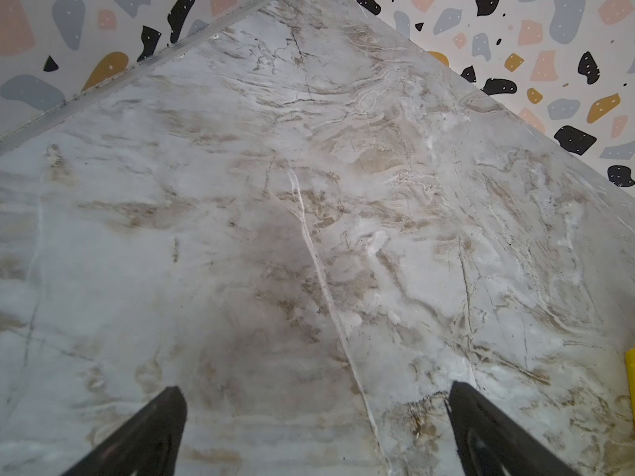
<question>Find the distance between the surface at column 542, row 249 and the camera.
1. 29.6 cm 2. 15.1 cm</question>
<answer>1</answer>
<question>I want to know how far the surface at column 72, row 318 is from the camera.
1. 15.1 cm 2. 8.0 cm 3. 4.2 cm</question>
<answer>1</answer>
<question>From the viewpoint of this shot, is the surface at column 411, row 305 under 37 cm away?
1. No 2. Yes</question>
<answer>2</answer>
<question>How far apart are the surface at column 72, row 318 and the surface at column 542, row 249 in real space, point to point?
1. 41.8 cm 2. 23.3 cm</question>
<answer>1</answer>
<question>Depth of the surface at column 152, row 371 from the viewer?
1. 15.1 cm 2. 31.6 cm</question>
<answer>1</answer>
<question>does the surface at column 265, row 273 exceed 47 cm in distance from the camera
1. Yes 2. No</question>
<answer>2</answer>
